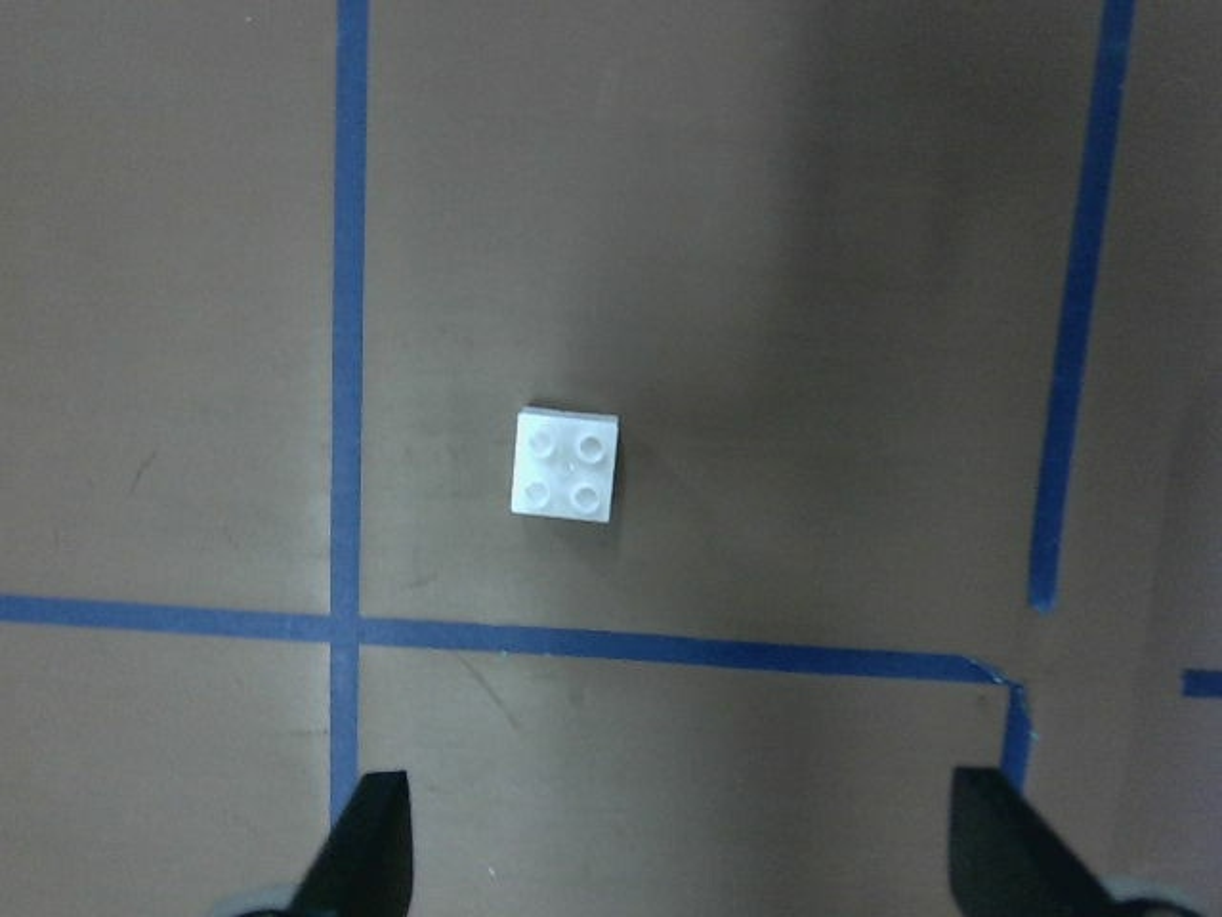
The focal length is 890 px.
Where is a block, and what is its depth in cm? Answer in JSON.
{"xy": [568, 465], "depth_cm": 28.8}
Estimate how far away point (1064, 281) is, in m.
0.290
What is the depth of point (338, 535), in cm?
30.9
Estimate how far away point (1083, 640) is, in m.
0.312
